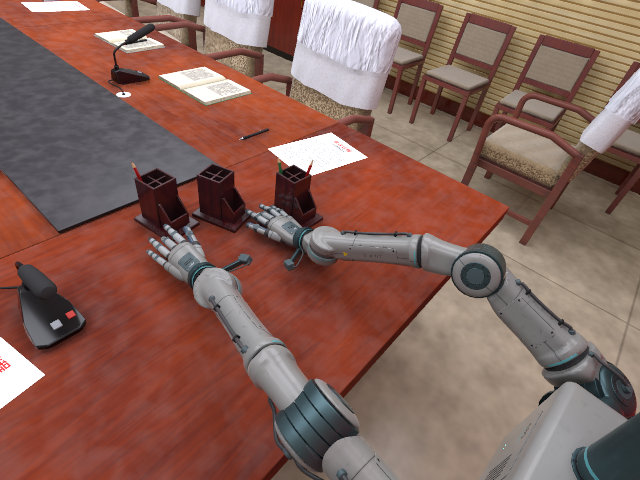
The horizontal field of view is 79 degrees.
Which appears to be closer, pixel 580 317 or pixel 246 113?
pixel 246 113

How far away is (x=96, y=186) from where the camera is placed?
1073 millimetres

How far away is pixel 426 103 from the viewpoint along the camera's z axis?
13.013 ft

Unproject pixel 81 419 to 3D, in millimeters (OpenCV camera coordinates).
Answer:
(-392, 295, 639)

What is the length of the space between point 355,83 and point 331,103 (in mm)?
194

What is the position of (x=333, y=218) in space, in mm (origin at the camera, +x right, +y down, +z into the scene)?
(39, -62, 1128)

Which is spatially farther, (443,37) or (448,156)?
(443,37)

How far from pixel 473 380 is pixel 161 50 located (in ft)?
7.06

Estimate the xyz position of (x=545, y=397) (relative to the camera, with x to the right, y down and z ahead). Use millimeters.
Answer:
(397, 277, 684)

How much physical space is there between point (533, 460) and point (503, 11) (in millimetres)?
3653

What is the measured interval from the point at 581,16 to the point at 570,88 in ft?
1.66

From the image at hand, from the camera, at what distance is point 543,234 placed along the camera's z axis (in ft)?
8.32

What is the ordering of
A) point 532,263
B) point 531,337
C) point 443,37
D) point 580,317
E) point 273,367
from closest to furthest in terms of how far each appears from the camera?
point 273,367, point 531,337, point 580,317, point 532,263, point 443,37

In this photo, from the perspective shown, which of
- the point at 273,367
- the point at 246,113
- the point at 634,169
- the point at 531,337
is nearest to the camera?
the point at 273,367

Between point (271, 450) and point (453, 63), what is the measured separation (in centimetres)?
382.7

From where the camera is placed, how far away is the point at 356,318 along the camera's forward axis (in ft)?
2.85

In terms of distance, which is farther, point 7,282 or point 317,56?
point 317,56

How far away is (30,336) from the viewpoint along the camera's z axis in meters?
0.71

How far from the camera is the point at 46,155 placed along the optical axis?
1.15 m

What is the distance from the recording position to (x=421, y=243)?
2.537 ft

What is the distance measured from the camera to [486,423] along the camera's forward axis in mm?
1526

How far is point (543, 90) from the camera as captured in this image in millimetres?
3252

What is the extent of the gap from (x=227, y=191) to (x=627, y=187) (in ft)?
9.55
